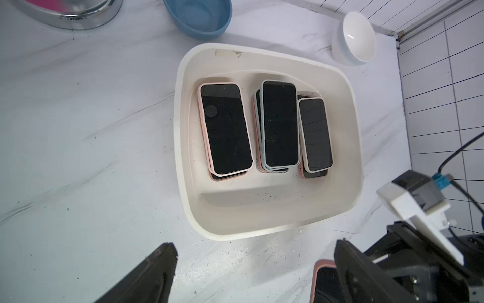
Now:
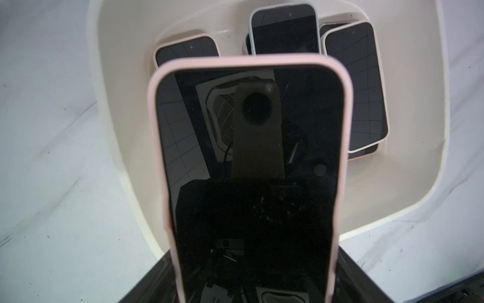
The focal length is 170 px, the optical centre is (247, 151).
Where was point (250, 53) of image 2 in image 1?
[258, 101]
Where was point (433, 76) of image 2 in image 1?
[354, 133]
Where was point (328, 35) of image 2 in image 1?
[301, 100]
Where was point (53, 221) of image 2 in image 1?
[78, 195]
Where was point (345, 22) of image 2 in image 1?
[310, 96]
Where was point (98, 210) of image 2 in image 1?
[122, 191]
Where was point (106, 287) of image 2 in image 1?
[106, 268]
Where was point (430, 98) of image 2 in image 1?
[353, 145]
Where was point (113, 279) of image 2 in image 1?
[115, 259]
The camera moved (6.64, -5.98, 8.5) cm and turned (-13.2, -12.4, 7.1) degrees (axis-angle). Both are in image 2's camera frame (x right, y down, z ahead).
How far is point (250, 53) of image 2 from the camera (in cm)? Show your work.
Same point in image 1: (258, 101)
Lens distortion: small, but non-square pixels can throw off triangulation
Estimated depth ≈ 18.3 cm
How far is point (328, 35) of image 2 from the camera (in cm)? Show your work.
Same point in image 1: (301, 100)
Lens distortion: small, but non-square pixels can throw off triangulation
Estimated depth ≈ 21.0 cm
